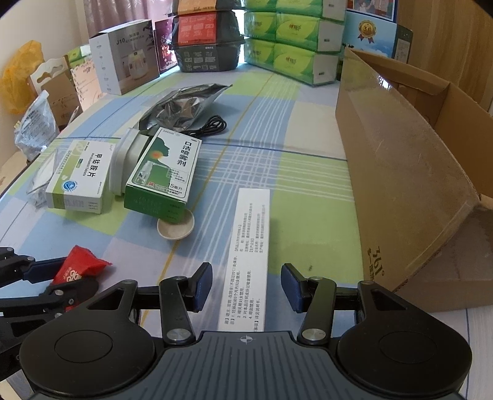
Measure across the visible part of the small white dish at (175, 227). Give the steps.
Real size ~ 3.4 cm
Edge pixels: (158, 233), (194, 220)
Size in pixels = sqrt((194 - 158)**2 + (233 - 220)**2) = 38 px
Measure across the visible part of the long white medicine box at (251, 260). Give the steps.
Real size ~ 2.4 cm
Edge pixels: (227, 259), (267, 261)
Size in pixels = sqrt((267 - 227)**2 + (261 - 259)**2) = 40 px
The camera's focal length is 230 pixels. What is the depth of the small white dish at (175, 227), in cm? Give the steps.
Distance = focal length * real size / size in pixels = 230 * 3.4 / 38 = 20.6 cm
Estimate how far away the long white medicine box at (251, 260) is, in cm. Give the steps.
Distance = focal length * real size / size in pixels = 230 * 2.4 / 40 = 13.8 cm
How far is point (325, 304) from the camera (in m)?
0.074
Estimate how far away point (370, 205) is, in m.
0.182
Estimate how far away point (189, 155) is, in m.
0.238
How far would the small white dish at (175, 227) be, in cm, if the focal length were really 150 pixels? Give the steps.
Distance = focal length * real size / size in pixels = 150 * 3.4 / 38 = 13.4 cm
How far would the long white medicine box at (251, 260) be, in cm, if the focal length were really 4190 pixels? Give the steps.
Distance = focal length * real size / size in pixels = 4190 * 2.4 / 40 = 251.4 cm
